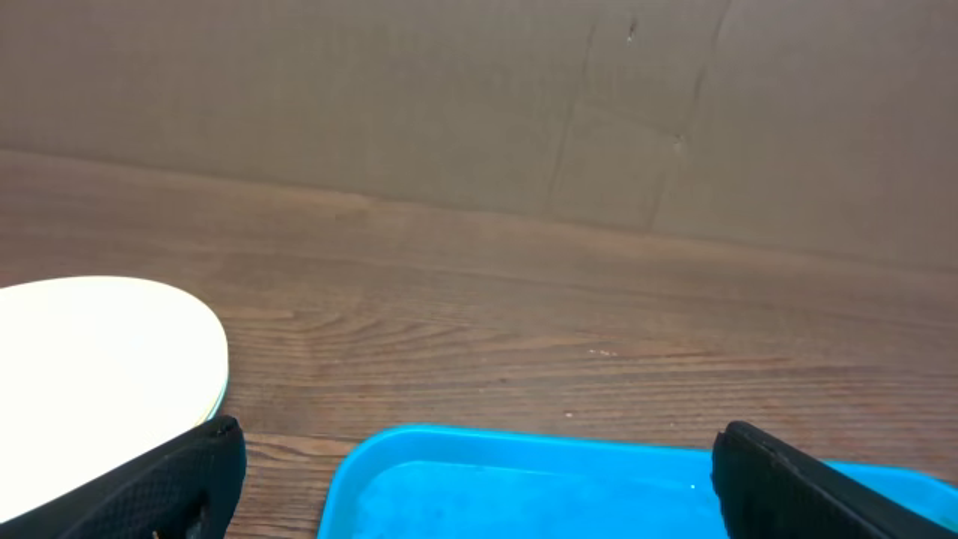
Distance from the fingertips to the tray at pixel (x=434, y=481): eight inches.
